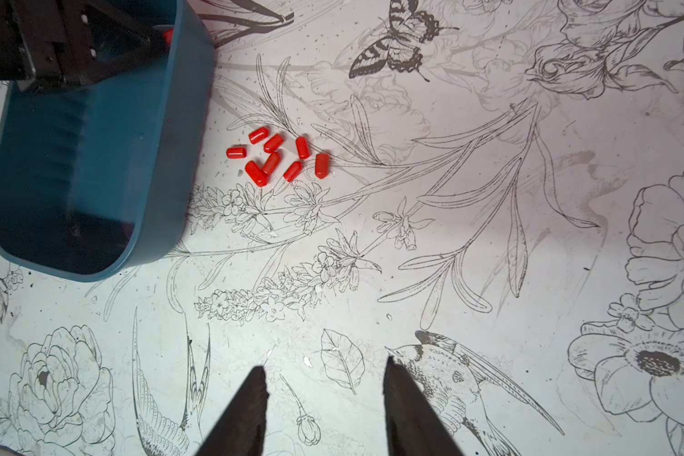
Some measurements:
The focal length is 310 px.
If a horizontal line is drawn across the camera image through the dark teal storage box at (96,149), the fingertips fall below it.
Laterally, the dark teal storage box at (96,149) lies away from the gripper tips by 10 inches left.
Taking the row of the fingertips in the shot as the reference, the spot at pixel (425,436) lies below it.
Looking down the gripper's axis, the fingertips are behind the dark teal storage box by 10 inches.
